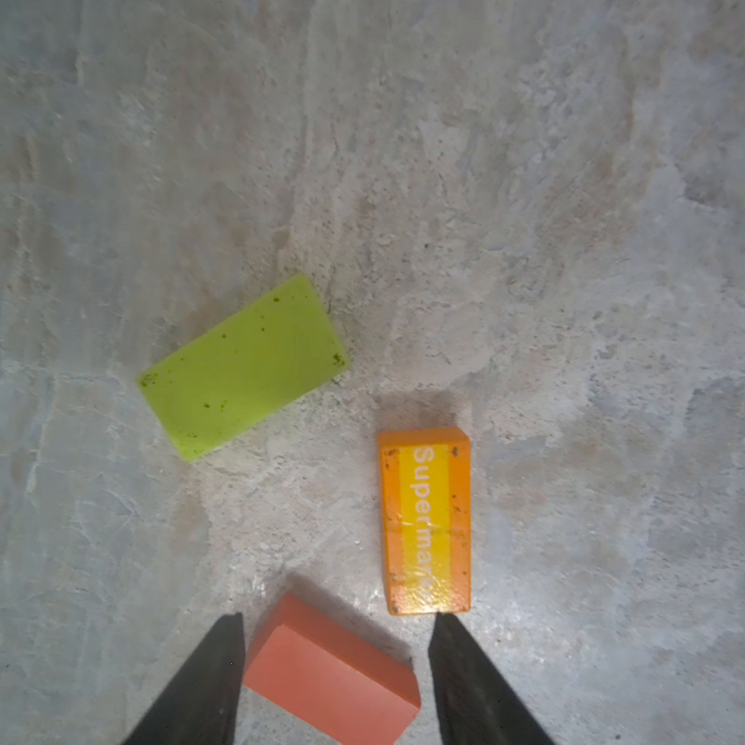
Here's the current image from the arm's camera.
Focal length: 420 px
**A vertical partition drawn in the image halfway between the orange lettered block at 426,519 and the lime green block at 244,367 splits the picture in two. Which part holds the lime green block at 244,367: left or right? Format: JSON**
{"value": "left"}

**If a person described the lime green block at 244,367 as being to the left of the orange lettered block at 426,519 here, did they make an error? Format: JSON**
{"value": "no"}

